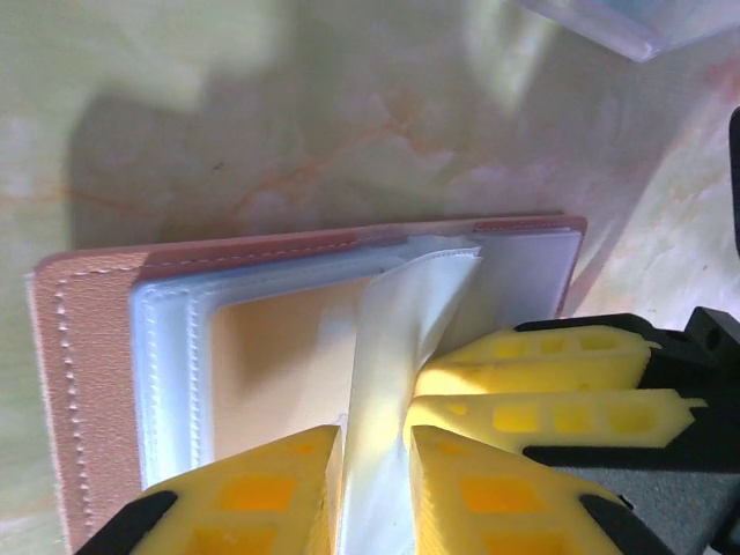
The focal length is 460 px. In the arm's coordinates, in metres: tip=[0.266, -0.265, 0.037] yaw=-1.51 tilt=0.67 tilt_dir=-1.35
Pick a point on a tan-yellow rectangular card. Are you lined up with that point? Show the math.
Tan-yellow rectangular card: pixel (272, 364)
Spot straight below the gripper: (325, 374)
Offset right in the picture ≈ -0.014 m
Offset up in the picture ≈ 0.008 m
Picture right, in the arm's axes = (cos(yaw), sin(yaw)) = (cos(-1.51), sin(-1.51)) = (0.061, -0.998)
Picture up, in the arm's axes = (-sin(yaw), cos(yaw)) = (0.998, 0.061)
Move = offset right · picture right + offset up · picture up = -0.014 · (0.061, -0.998) + 0.008 · (0.998, 0.061) = (0.007, 0.014) m
Target = tip + move = (0.266, -0.265) + (0.007, 0.014) = (0.273, -0.251) m
Distance to move = √(0.007² + 0.014²) = 0.016 m
Lined up (within 0.02 m)? 0.016 < 0.02, so yes
